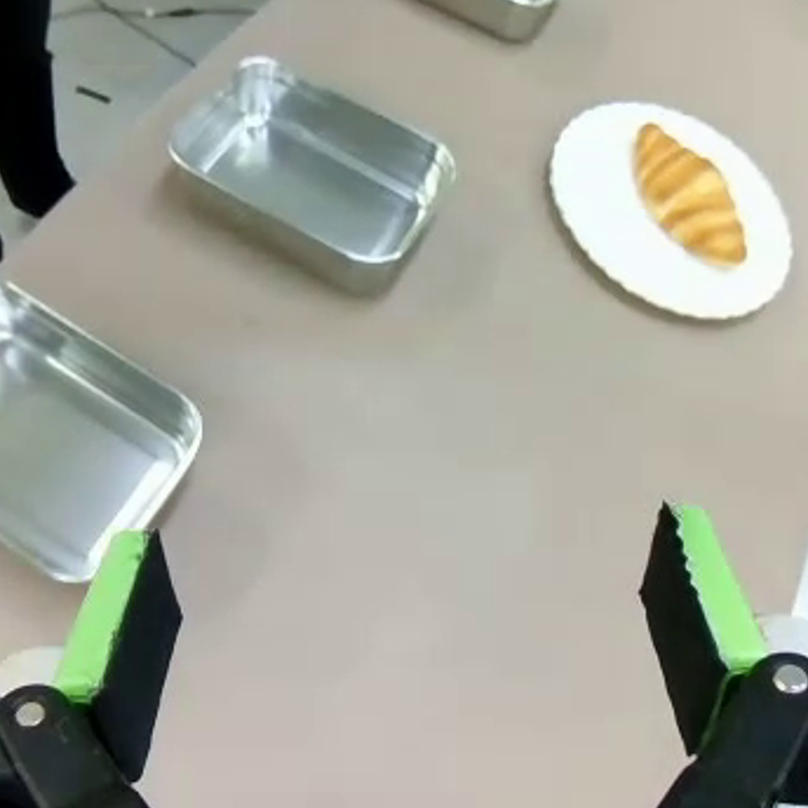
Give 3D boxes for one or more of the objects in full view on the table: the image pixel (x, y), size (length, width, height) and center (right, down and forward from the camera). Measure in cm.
- silver metal tray: [344, 189], [18.6, 13.8, 5.2], [-7.1, -16.2, 59.2] cm

